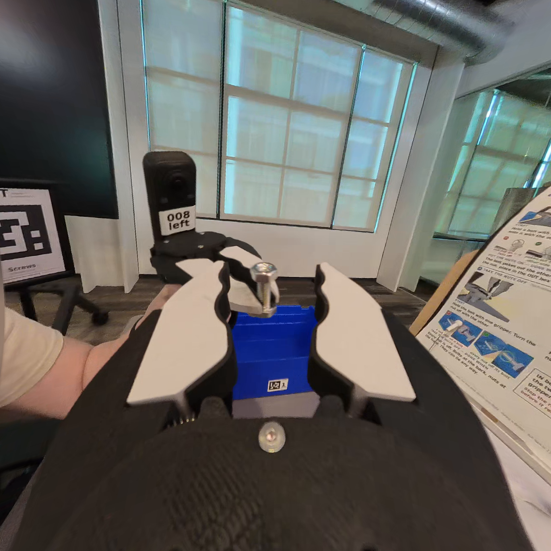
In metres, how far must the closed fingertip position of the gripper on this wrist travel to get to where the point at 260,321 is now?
0.495

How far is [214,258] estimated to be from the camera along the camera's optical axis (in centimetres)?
24.0

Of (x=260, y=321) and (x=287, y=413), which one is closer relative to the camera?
(x=287, y=413)

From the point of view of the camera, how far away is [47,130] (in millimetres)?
1033

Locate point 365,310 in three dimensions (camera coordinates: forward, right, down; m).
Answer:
(0.091, 0.036, 0.014)

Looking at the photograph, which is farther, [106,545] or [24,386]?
[24,386]

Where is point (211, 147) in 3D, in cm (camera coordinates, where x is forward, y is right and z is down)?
(258.2, -71.7, -142.5)

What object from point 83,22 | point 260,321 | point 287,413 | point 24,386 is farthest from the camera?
point 83,22

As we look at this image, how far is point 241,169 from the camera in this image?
2.733m

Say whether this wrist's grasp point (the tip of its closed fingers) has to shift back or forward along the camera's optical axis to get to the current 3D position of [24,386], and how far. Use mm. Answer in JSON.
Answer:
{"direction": "forward", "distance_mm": 164}

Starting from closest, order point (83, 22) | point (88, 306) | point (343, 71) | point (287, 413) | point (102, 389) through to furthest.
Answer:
1. point (102, 389)
2. point (287, 413)
3. point (83, 22)
4. point (88, 306)
5. point (343, 71)

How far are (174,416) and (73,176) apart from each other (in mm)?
1506

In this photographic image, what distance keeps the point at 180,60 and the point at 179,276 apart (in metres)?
3.081

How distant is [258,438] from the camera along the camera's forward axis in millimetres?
50

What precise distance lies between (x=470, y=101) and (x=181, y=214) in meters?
3.949

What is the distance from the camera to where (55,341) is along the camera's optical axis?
35.0 centimetres

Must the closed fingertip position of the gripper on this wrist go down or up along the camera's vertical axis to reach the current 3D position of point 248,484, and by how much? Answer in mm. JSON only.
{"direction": "down", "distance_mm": 45}

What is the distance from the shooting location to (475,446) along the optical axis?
52 mm

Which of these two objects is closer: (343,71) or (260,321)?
(260,321)

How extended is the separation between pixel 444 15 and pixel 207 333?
3.319 metres

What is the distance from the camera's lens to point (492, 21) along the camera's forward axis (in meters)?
2.101

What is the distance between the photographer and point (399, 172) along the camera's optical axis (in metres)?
3.168

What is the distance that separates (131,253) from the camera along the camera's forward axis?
252.3cm

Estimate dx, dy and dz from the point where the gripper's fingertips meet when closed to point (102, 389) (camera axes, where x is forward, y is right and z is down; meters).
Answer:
(-0.082, -0.046, 0.037)

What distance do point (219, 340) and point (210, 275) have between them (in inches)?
1.73

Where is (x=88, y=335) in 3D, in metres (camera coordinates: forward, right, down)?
(1.695, -1.373, 0.441)

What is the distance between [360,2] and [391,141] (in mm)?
1541
